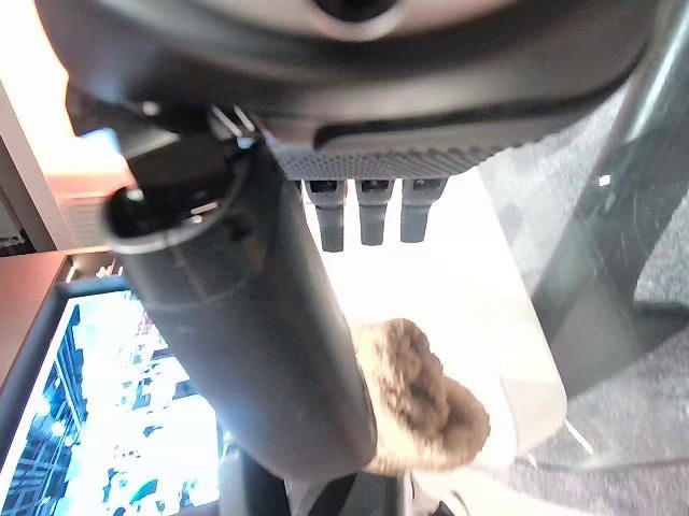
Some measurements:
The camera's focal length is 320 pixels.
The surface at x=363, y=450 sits 10.5 centimeters from the camera.
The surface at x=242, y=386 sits 6.8 centimeters from the camera.
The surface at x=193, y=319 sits 5.6 centimeters from the camera.
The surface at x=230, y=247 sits 5.1 centimeters from the camera.
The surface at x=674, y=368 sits 20.5 centimeters from the camera.
